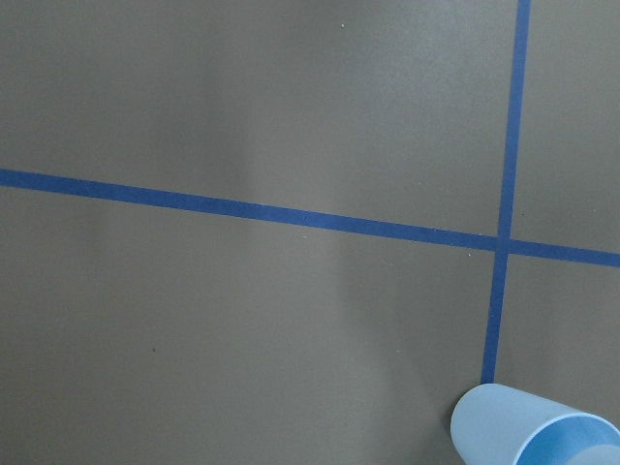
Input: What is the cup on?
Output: The cup is on a grey surface marked with blue lines.
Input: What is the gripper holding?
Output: No gripper is visible in the photo, so nothing can be seen being held.
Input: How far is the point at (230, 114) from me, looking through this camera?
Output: 28.6 cm
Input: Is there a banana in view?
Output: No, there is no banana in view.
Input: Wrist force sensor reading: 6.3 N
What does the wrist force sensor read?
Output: The wrist force sensor reads 6.3 N.
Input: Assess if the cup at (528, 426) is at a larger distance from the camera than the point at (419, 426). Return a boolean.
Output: false
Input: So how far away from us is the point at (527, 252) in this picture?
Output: 31.9 cm
